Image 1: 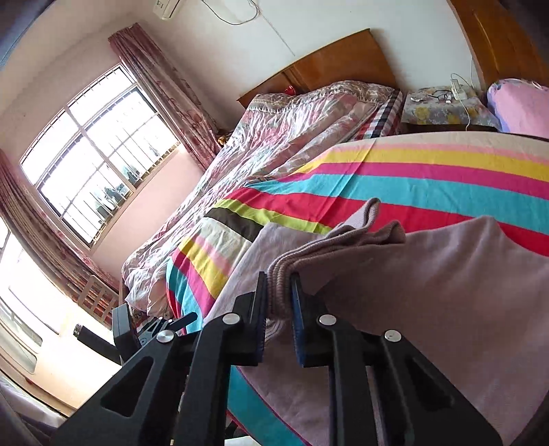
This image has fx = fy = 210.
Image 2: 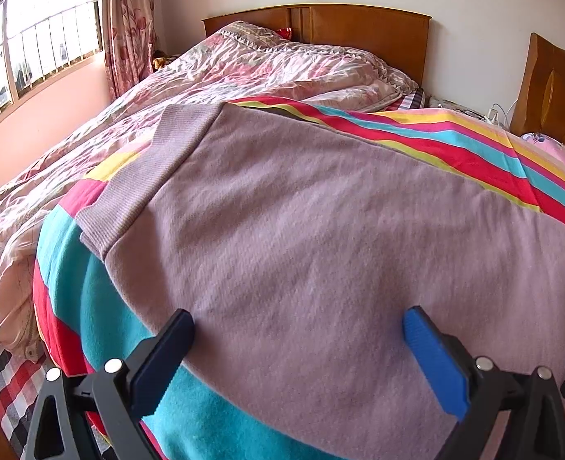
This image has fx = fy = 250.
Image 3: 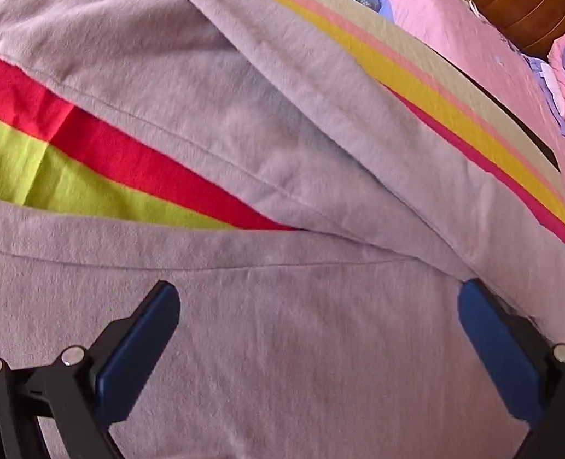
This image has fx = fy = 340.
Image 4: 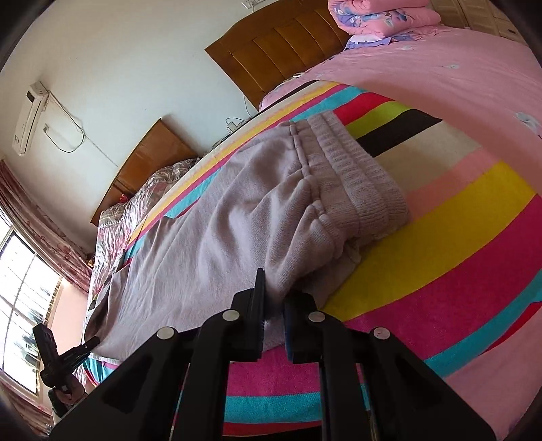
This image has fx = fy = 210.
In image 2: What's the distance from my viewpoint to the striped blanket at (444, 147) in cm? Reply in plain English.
About 25.6cm from the camera.

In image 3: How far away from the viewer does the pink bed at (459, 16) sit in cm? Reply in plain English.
It's 79.1cm away.

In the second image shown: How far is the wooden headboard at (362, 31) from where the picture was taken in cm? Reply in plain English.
I'd estimate 106.7cm.

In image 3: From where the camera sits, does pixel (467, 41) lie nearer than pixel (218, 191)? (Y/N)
N

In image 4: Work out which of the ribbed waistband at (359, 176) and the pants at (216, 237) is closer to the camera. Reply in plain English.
The nearer one is the ribbed waistband.

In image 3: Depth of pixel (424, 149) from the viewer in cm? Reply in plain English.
Pixel (424, 149) sits about 25.1cm away.

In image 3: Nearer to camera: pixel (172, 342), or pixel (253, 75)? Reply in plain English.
pixel (172, 342)

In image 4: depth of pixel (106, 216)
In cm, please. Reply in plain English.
About 156.2cm from the camera.

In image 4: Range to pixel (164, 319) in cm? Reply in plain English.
Maybe 20.5cm.

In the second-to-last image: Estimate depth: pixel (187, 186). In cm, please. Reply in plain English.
Close to 17.0cm.

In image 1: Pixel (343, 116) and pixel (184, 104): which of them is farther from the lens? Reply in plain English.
The farther one is pixel (184, 104).

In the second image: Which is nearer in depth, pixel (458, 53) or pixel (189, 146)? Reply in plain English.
The nearer one is pixel (189, 146).

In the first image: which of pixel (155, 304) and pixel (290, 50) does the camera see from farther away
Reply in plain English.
The more distant is pixel (290, 50).

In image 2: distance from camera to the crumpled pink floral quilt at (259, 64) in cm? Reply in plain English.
Estimated at 112.7cm.

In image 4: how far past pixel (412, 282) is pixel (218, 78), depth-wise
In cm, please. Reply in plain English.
Approximately 115.9cm.

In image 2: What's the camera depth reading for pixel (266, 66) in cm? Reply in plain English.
I'd say 111.1cm.

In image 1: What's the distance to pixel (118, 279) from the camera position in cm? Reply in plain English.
Roughly 175.5cm.

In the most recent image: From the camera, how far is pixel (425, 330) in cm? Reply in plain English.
The camera is 7.7cm from pixel (425, 330).

